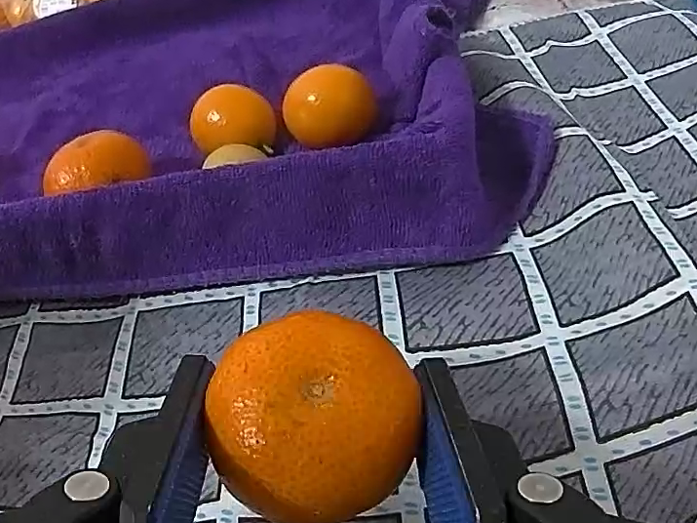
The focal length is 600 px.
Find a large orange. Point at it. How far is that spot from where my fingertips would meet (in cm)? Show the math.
Where the fingertips would meet: at (318, 387), depth ≈ 12.9 cm
Large orange: at (310, 399), depth ≈ 9.6 cm
Forward = object depth − fingertip depth = 9.6 − 12.9 = -3.3 cm
Right of the fingertips ≈ -0.2 cm
Down from the fingertips ≈ -0.7 cm
Straight-line distance = √(forward² + right² + down²) = √((-3.3)² + (-0.2)² + (-0.7)²) = 3.4 cm
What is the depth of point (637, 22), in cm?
24.3
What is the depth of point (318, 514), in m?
0.093
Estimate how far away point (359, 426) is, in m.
0.095
